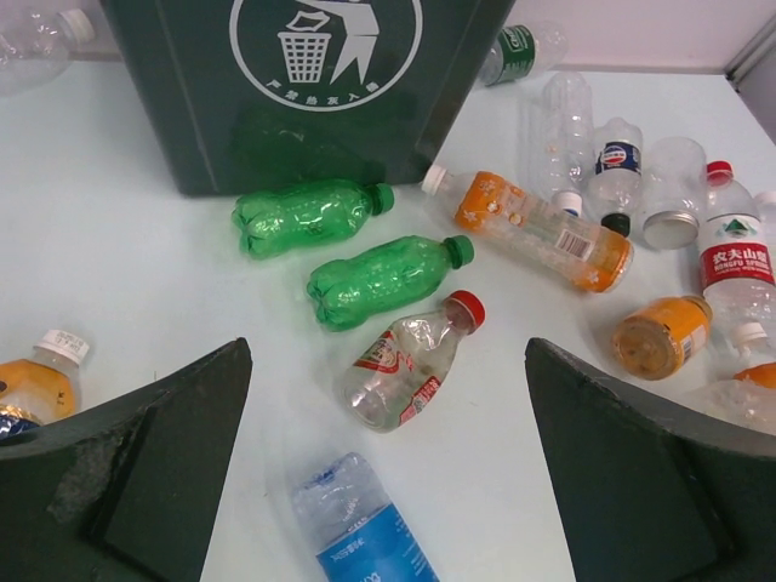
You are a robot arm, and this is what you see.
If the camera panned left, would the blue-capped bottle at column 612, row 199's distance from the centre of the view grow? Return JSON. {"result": "yes"}
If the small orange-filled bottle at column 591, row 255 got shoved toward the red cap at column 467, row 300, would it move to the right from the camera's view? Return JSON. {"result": "no"}
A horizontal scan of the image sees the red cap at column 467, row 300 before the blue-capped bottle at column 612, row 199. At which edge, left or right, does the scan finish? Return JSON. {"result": "right"}
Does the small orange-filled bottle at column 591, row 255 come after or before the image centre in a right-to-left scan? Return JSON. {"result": "before"}
